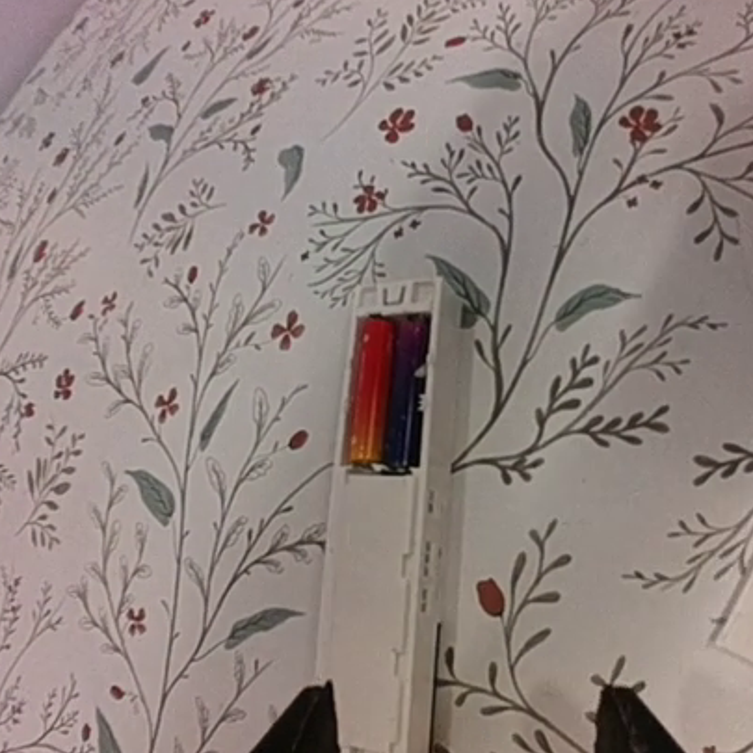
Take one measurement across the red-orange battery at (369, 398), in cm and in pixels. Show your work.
Actual span ≈ 4.3 cm
Edges: (363, 463), (377, 319)
Span in pixels = sqrt((377 - 363)^2 + (463 - 319)^2) = 145 px
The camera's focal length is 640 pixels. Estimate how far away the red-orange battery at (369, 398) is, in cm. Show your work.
Distance from the camera = focal length * actual span / span in pixels = 640 * 4.3 / 145 = 19.0 cm
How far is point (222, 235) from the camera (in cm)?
25.2
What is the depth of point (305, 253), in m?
0.232
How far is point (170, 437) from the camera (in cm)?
23.0
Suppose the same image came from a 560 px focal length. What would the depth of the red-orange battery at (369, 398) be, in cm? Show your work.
Distance from the camera = focal length * actual span / span in pixels = 560 * 4.3 / 145 = 16.6 cm
